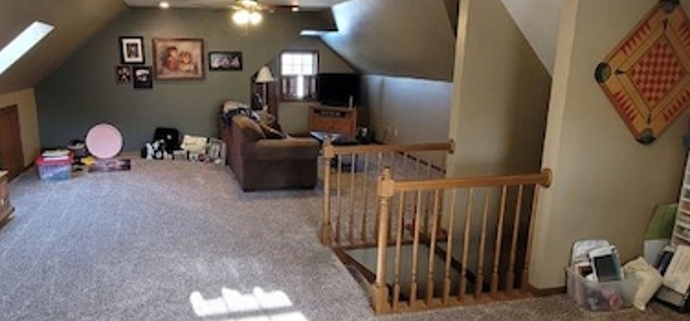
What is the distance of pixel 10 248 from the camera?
3.35 metres

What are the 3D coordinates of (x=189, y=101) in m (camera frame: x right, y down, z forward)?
(-2.45, -0.91, 7.26)

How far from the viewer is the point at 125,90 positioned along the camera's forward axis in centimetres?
688

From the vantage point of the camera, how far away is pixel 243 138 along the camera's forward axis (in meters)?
5.07

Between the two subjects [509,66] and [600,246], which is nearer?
[600,246]

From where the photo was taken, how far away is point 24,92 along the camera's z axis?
19.7ft

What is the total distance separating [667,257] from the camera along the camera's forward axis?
3.20 meters

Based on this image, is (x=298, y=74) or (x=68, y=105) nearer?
(x=68, y=105)

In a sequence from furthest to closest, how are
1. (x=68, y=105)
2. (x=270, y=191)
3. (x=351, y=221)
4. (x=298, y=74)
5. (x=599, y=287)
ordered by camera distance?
(x=298, y=74)
(x=68, y=105)
(x=270, y=191)
(x=351, y=221)
(x=599, y=287)

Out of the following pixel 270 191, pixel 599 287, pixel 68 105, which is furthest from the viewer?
pixel 68 105

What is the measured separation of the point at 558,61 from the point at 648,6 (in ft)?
1.80

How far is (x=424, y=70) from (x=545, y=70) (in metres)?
2.63

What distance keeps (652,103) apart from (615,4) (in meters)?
0.65

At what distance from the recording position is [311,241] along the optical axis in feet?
12.7

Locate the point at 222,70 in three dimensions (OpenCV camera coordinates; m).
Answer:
(-1.93, -1.40, 7.33)

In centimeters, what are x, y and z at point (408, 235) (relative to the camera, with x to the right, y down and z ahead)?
(53, 67, 432)

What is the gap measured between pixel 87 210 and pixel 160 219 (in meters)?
0.82

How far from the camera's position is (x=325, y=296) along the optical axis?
9.66ft

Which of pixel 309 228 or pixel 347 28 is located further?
pixel 347 28

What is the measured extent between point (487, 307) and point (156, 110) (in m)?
5.82

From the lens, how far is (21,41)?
14.6 ft

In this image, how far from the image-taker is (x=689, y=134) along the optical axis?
3.20 metres

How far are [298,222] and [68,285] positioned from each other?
6.46 feet
